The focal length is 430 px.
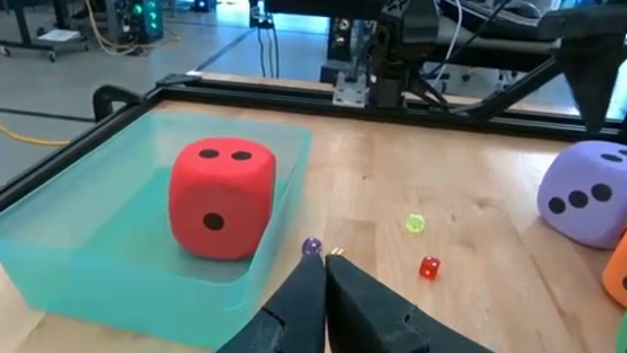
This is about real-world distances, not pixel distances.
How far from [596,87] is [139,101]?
558 millimetres

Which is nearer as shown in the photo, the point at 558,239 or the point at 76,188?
the point at 76,188

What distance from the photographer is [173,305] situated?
258 mm

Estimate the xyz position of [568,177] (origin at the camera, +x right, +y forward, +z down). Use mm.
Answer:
(239, 417, 2)

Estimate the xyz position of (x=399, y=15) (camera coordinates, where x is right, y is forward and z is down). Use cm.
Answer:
(11.5, 59.5, -21.8)

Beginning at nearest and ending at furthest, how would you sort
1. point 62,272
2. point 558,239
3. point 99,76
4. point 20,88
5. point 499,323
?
1. point 62,272
2. point 499,323
3. point 558,239
4. point 20,88
5. point 99,76

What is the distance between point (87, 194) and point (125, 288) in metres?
0.142

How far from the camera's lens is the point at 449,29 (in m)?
1.049

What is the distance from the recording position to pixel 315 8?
1.064 metres

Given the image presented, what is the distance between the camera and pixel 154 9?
15.374 feet

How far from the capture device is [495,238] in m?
0.419

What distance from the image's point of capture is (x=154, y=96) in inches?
26.24

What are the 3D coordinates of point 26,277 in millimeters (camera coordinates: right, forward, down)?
(-197, 274, 69)

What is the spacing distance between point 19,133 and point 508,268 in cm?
299.7

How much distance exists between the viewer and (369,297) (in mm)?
80

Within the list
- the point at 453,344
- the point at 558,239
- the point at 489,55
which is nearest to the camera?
the point at 453,344

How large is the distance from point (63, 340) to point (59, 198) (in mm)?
118

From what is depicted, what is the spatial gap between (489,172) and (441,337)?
0.519m

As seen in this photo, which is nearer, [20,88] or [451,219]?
[451,219]

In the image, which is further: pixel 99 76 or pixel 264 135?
pixel 99 76

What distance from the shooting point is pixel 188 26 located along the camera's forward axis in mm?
5277

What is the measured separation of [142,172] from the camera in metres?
0.451

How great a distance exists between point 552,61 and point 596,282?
0.358 metres
